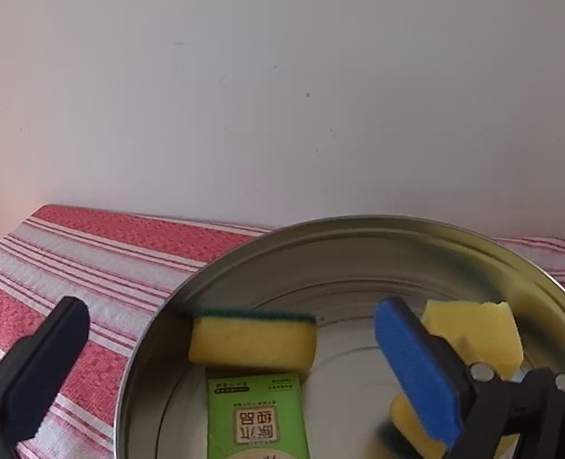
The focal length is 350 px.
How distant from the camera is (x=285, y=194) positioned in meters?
0.345

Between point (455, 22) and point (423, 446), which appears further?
point (455, 22)

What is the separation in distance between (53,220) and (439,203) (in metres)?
0.455

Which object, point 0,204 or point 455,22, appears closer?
point 455,22

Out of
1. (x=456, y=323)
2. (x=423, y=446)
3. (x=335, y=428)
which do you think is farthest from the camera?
(x=456, y=323)

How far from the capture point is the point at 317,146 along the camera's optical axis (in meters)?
0.312

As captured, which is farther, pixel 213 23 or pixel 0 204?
pixel 0 204

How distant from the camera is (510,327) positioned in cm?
19.0

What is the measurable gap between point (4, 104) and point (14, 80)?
1.79 inches

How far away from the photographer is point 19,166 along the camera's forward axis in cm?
37.9

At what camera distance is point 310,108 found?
11.50 inches

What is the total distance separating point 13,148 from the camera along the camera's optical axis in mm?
363

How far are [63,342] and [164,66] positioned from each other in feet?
0.930

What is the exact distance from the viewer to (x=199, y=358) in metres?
0.174

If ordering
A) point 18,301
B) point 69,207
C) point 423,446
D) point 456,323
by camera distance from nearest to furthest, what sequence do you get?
point 423,446 < point 456,323 < point 18,301 < point 69,207

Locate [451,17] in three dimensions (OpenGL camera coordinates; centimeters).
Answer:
(15.2, 17.2, -22.5)

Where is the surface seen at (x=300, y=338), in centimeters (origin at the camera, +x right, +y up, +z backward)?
(1.1, -6.0, -18.3)

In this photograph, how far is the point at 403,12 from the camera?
23.2 cm

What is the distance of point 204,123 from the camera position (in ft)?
1.030

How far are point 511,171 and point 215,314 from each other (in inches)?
12.14

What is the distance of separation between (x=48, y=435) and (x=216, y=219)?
10.85 inches

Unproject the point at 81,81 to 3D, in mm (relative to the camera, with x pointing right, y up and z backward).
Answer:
(-214, 159, -301)

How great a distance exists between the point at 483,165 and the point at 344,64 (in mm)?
167
